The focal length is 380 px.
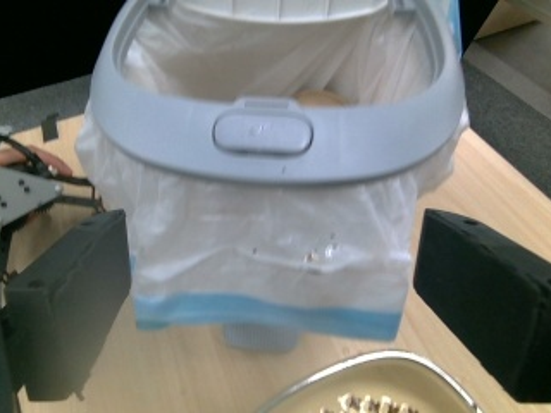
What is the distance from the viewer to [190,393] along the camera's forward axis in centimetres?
32.2

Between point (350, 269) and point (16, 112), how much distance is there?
173.5 cm

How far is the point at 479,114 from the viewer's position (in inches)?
59.06

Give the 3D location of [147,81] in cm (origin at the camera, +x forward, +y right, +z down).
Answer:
(22.5, -8.0, -7.8)

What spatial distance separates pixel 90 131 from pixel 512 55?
201.4 cm

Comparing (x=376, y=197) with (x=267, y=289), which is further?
(x=267, y=289)

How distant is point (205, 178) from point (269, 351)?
0.245m

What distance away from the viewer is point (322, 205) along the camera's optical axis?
0.161 metres

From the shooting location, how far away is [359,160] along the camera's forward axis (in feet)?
0.500

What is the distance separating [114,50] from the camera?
0.189 meters

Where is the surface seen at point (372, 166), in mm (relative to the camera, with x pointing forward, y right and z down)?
(152, 38, -16)

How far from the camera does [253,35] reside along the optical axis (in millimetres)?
273

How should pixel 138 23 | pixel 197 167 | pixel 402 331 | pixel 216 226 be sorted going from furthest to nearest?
pixel 402 331, pixel 138 23, pixel 216 226, pixel 197 167

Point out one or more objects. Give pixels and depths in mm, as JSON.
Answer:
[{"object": "bin", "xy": [274, 136], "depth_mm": 154}]

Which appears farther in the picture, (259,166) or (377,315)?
(377,315)

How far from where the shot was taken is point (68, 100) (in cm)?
148.1

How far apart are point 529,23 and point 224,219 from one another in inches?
89.30

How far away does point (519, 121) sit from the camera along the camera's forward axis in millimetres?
1487
